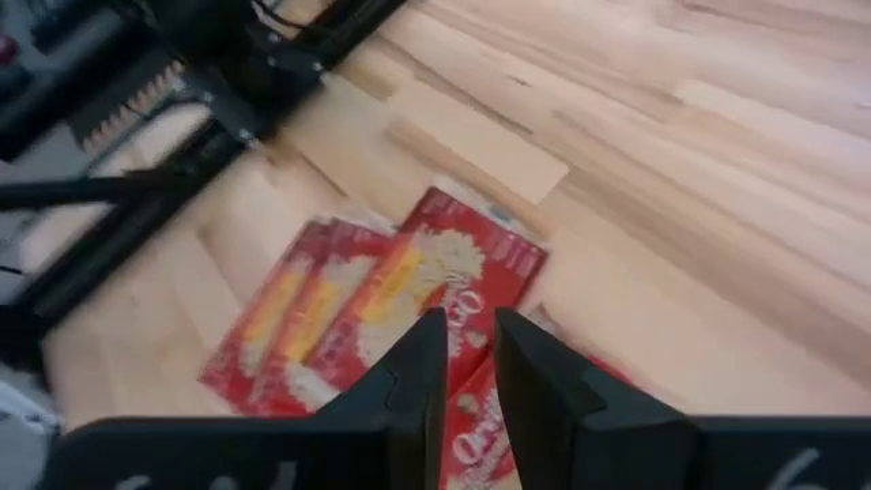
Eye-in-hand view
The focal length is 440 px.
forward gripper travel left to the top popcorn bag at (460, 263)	0.196 m
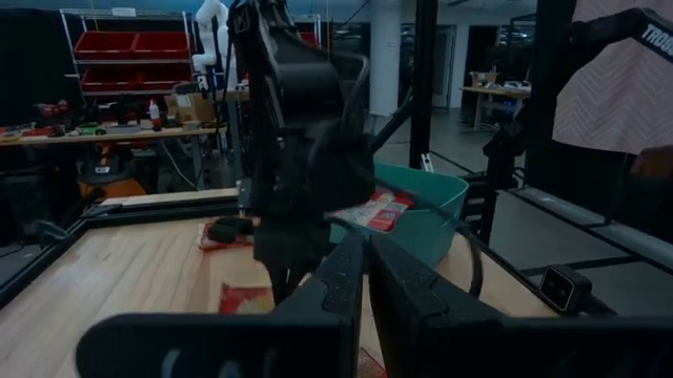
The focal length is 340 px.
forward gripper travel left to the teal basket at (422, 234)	0.348 m
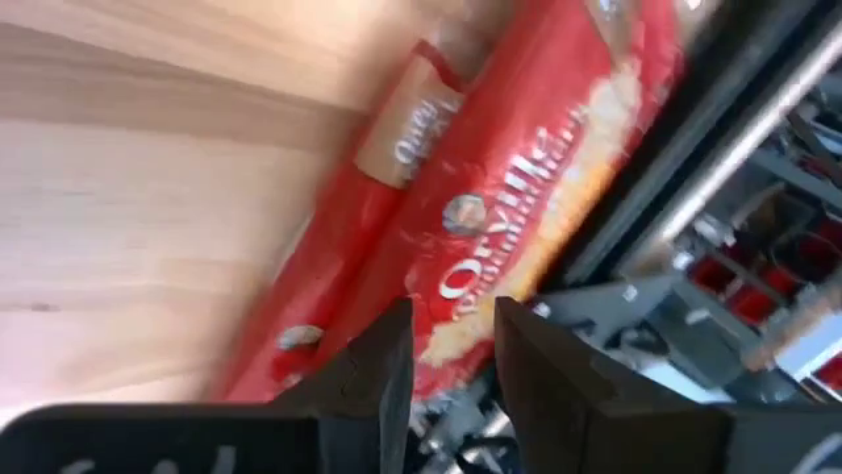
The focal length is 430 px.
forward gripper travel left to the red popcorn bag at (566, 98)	0.029 m
